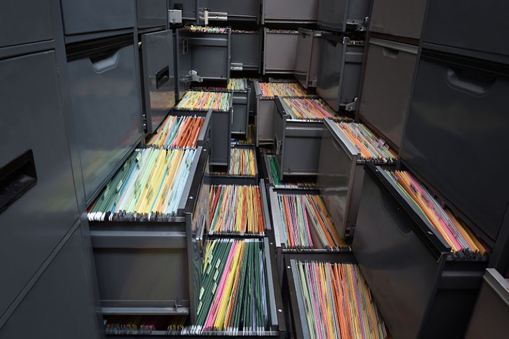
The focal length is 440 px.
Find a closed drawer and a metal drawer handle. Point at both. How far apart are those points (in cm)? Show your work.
Closed drawer: at (103, 111), depth ≈ 96.9 cm
Metal drawer handle: at (469, 81), depth ≈ 94.1 cm
Difference across the image ≈ 79.8 cm
Depth difference = 96.9 - 94.1 = 2.8 cm
Distance = √(difference across the image² + depth difference²) = √(79.8² + 2.8²) = 79.8 cm
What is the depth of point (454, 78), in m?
0.987
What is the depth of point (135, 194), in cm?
99.8
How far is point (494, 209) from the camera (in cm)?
82.9
